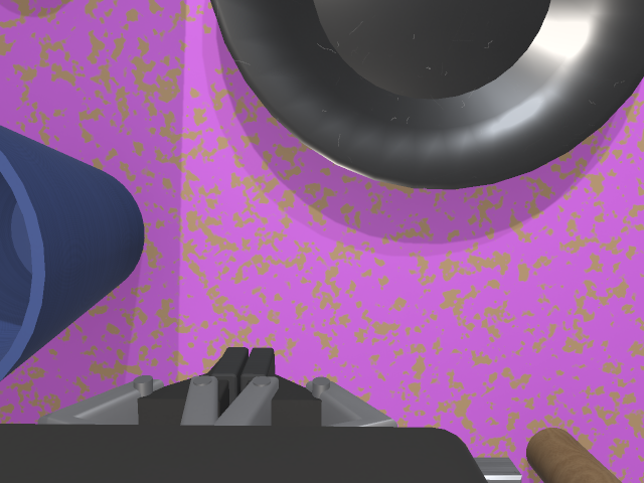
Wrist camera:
3D distance between the point at (107, 28) and the point at (448, 264) = 0.178 m
the cup @ (65, 243) z-depth = 0.102 m
point-to-point distance the cup @ (65, 243)–the point at (236, 22) = 0.098 m
extra camera distance the point at (448, 264) compared to the point at (236, 22) = 0.030 m
the point at (583, 411) depth = 0.181 m
the point at (559, 109) depth from viewpoint = 0.151 m
